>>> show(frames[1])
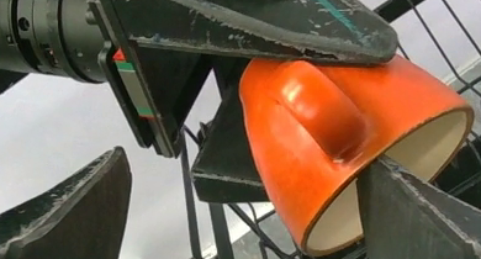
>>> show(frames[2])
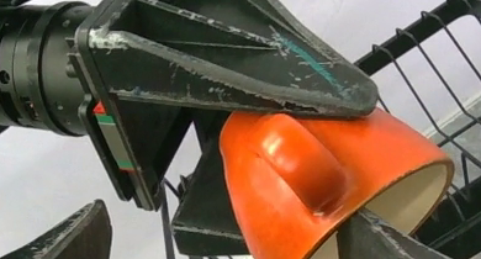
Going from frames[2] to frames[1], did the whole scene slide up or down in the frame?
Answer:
Up.
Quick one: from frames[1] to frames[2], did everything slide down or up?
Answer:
Down.
